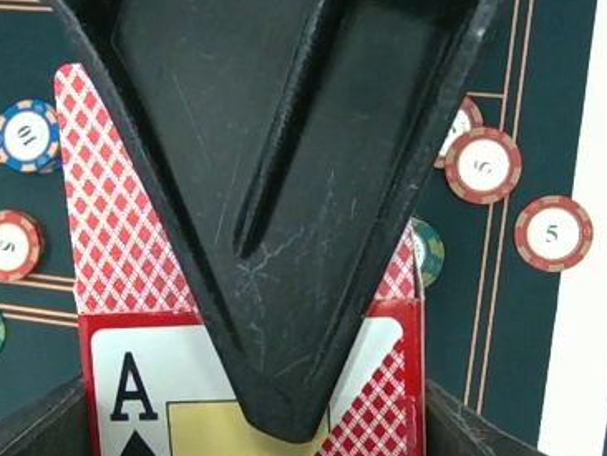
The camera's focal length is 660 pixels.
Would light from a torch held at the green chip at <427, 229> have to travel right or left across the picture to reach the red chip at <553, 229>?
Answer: right
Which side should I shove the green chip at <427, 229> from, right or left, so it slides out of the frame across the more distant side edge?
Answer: right
